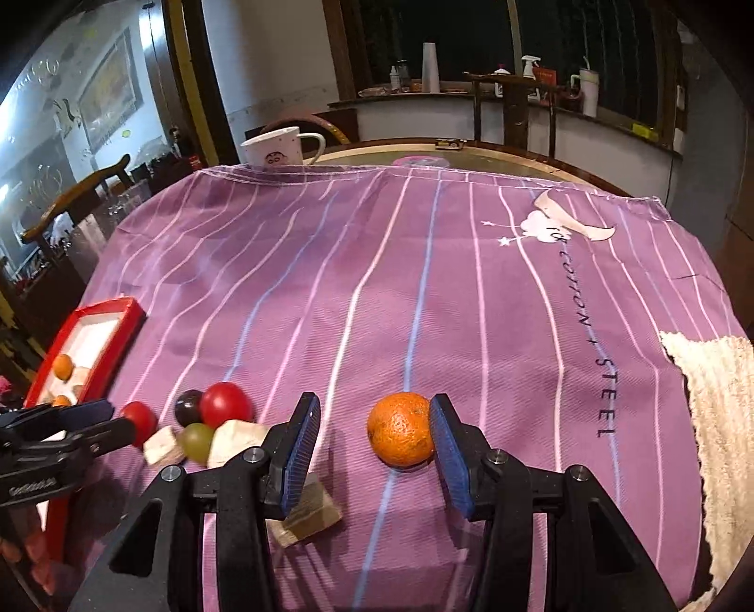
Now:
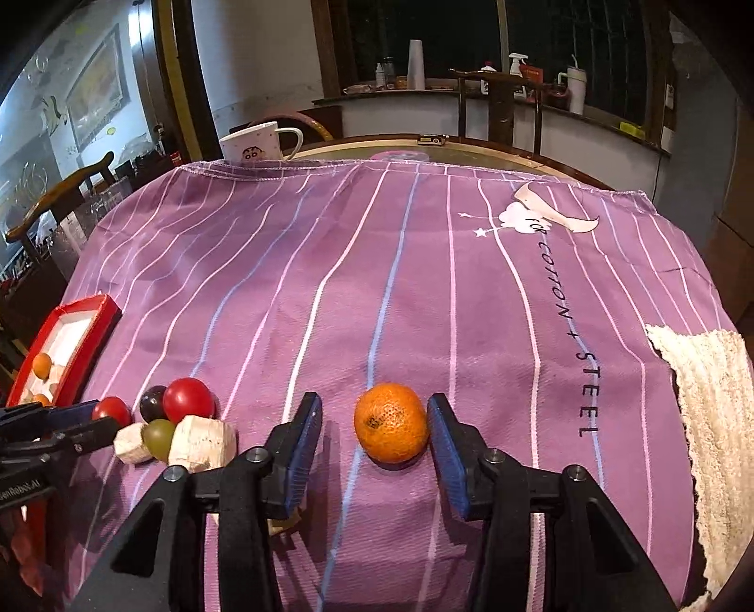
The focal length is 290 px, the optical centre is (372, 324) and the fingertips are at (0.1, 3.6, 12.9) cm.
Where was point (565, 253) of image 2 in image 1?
[584, 261]
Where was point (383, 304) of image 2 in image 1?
[416, 311]
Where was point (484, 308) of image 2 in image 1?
[509, 316]
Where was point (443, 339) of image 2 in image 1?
[474, 345]
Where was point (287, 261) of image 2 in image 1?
[319, 267]
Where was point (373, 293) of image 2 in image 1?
[405, 299]
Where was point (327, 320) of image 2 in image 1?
[363, 326]
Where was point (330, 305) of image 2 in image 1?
[365, 311]
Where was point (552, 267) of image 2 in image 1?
[572, 276]
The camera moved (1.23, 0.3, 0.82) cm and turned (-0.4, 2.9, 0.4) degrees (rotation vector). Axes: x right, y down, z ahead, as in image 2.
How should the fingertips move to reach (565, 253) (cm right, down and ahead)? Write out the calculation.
Match in image 1: (584, 261)
Lens distortion: too large to triangulate
Depth ≈ 21.3 cm
Right of the camera ≈ 17.3 cm
Down from the camera ≈ -6.5 cm
From the fingertips = (right, down, depth) − fingertips = (17.3, -6.5, 21.3) − (0.1, 3.6, 12.9) = (17.2, -10.1, 8.4) cm
If I closed now, would that point be between the fingertips? no
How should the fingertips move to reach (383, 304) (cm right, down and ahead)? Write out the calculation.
Match in image 1: (416, 311)
Lens distortion: small
Without the rotation = (416, 311) rotated by (0.4, -2.9, -0.4) degrees = (401, 309)
Shift in x = 401 − 383 = 18 px
Pixels from centre = 401 − 372 = 29 px
Depth = (focal length × move right − pixels from centre × move ahead) ÷ shift = (290 × 1.23 − 29 × 0.82) ÷ 18 = (356.7 − 23.78) ÷ 18 = 332.92 ÷ 18 = 18.5 cm
Right of the camera = (x − centre x) × depth ÷ focal length = (383 − 372) × 18.5 ÷ 290 = 0.7 cm
Down from the camera = (y − centre y) × depth ÷ focal length = (304 − 324) × 18.5 ÷ 290 = -1.3 cm
From the fingertips = (right, down, depth) − fingertips = (0.7, -1.3, 18.5) − (0.1, 3.6, 12.9) = (0.6, -4.9, 5.6) cm
If I closed now, would that point be between the fingertips? no
